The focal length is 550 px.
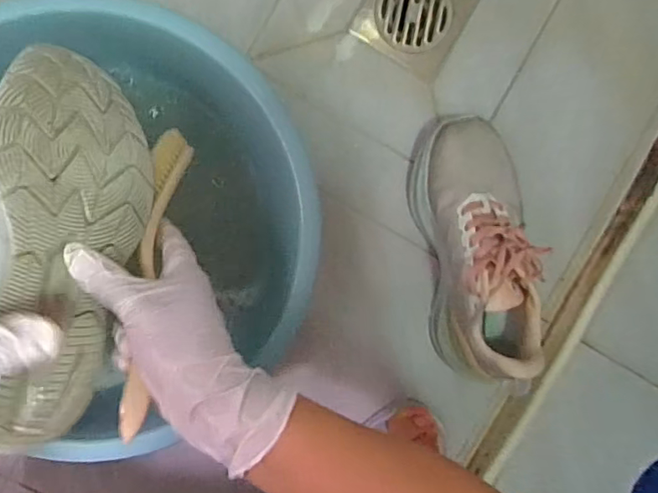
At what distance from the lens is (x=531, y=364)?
508 mm

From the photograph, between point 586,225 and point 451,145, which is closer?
point 451,145

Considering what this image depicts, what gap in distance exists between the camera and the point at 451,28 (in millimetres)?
581

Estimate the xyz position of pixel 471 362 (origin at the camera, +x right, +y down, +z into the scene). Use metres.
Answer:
(0.129, 0.109, 0.544)

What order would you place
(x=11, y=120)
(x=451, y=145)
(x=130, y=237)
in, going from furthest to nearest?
(x=451, y=145), (x=130, y=237), (x=11, y=120)

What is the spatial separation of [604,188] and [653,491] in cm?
32.1

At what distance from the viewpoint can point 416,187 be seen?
1.854 feet

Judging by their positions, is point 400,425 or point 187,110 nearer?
point 187,110

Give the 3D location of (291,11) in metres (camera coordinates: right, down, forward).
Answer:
(-0.039, -0.229, 0.540)

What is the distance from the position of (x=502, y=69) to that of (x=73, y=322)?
0.485 meters

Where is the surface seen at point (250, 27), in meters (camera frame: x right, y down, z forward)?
(-0.079, -0.214, 0.533)

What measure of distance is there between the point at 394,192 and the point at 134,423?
35.8cm

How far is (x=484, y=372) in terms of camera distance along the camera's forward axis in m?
0.538

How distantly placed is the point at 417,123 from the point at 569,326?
0.849 feet

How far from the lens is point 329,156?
0.564 meters

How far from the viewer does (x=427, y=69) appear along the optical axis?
58.3cm

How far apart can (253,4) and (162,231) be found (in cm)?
27.6

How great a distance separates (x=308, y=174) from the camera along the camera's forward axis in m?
0.426

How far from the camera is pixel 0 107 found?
0.286 m

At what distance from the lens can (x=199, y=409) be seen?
1.001 ft

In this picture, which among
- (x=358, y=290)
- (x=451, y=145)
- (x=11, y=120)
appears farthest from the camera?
(x=358, y=290)

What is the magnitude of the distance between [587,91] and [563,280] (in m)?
0.208

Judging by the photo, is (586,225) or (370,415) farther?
(586,225)
